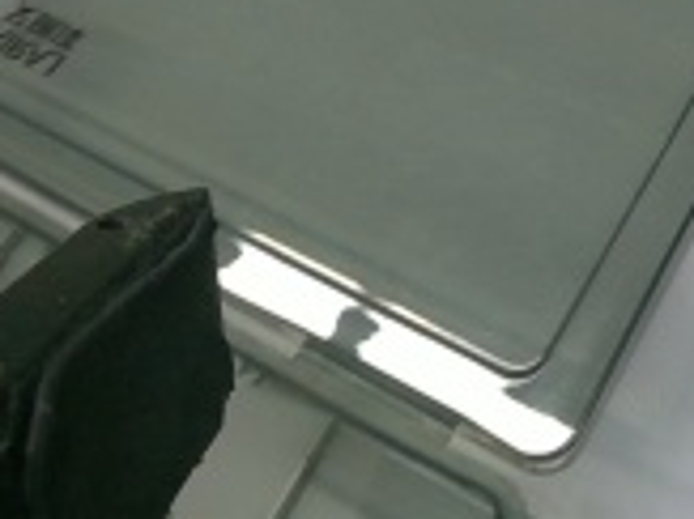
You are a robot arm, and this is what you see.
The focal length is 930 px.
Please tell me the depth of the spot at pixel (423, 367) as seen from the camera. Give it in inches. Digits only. 7.1
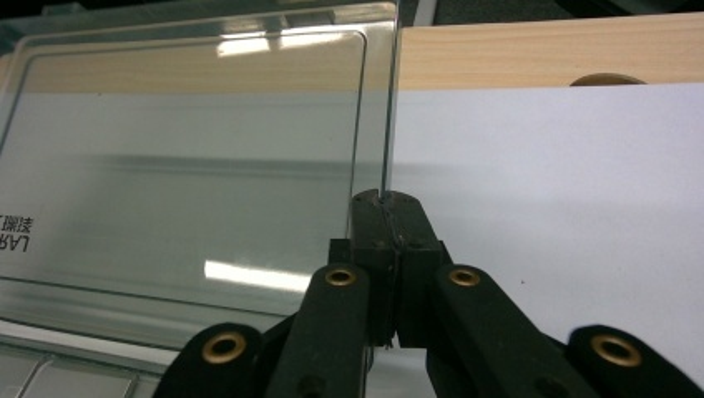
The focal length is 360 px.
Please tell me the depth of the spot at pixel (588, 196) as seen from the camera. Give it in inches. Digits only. 6.2
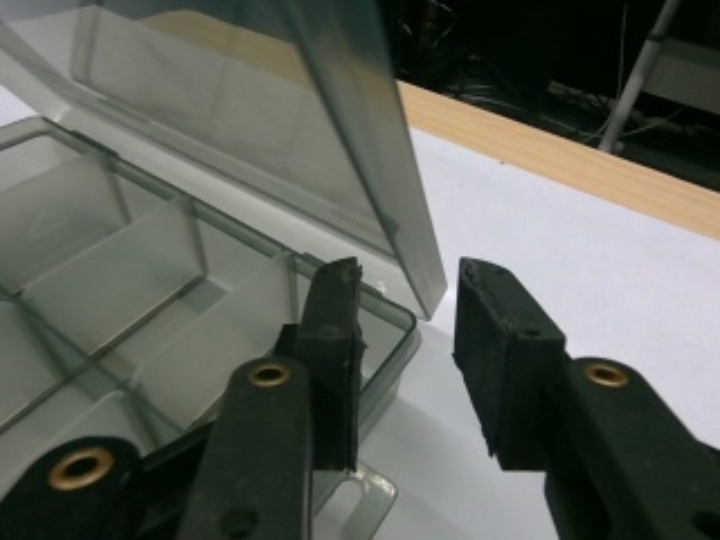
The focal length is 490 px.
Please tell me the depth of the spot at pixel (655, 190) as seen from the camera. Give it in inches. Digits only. 12.3
